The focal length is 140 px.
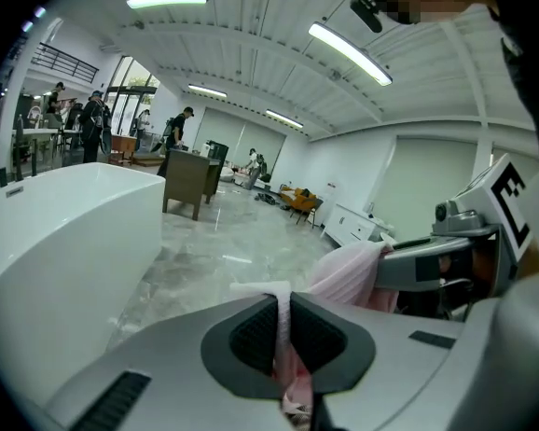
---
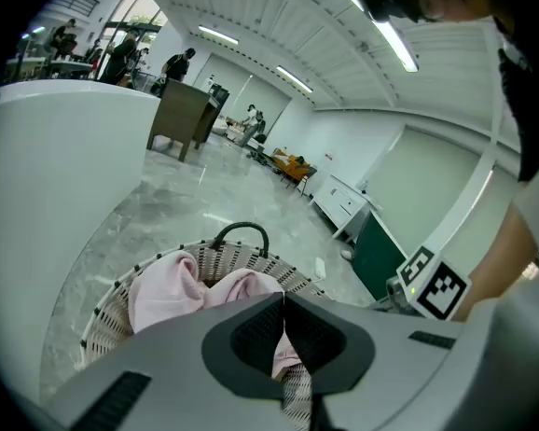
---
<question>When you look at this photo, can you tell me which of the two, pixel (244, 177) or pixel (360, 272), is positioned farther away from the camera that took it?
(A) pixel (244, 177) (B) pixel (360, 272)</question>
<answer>(A)</answer>
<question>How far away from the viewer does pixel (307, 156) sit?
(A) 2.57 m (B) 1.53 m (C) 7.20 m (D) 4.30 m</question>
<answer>(D)</answer>
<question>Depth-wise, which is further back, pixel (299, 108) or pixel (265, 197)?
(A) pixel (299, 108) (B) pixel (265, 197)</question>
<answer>(A)</answer>
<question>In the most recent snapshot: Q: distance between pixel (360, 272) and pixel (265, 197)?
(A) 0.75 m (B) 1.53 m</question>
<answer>(B)</answer>
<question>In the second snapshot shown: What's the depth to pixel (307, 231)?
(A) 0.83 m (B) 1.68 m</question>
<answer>(B)</answer>
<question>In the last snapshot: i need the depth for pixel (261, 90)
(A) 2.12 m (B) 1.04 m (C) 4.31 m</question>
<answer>(C)</answer>
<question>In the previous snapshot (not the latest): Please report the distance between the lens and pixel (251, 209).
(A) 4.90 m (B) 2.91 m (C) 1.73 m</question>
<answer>(B)</answer>
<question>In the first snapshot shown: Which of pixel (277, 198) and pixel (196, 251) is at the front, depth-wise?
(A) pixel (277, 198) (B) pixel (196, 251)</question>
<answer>(B)</answer>
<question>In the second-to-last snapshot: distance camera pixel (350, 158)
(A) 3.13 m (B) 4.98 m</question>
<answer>(A)</answer>
